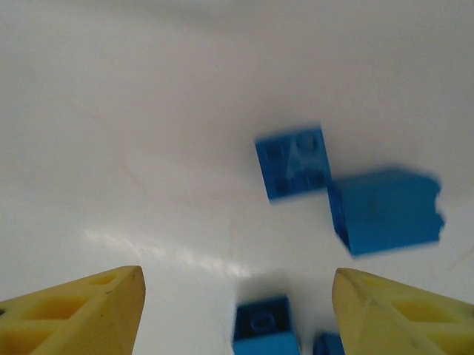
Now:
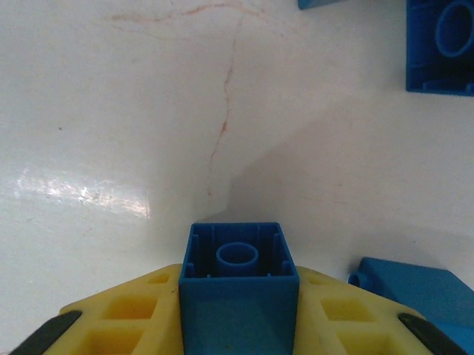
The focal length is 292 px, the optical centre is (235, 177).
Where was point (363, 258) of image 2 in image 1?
[321, 333]
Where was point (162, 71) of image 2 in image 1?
[198, 224]
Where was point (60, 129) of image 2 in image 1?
[145, 251]
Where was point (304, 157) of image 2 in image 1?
[278, 269]
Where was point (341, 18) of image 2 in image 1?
[292, 198]
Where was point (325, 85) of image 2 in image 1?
[286, 231]
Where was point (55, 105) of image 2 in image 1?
[144, 240]
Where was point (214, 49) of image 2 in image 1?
[225, 214]
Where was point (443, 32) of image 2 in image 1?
[339, 214]
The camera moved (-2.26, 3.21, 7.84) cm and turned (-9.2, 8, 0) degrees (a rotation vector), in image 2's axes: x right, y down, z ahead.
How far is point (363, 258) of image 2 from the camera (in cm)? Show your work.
Same point in image 1: (321, 333)
Lens distortion: small
Corrected for the turn = (321, 333) rotated by (9.2, -8, 0) degrees = (274, 274)
Disparity in x = 274 - 363 = -89 px
Pixels from centre = 274 - 235 = 39 px
Depth = (focal length · move right - pixels from centre · move ahead) / disparity = (292 · (-2.26) - 39 · 7.84) / (-89) = (-659.92 - 305.76) / (-89) = -965.68 / (-89) = 10.9 cm
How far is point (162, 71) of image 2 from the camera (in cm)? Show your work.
Same point in image 1: (198, 224)
Lens distortion: small
Corrected for the turn = (198, 224) rotated by (9.2, -8, 0) degrees = (156, 177)
Disparity in y = 177 - 71 = 106 px
Pixels from centre = 177 - 177 = 0 px
Depth = (focal length · move down - pixels from centre · move ahead) / disparity = (292 · 3.21 - 0 · 7.84) / 106 = (937.32 - 0) / 106 = 937.32 / 106 = 8.8 cm
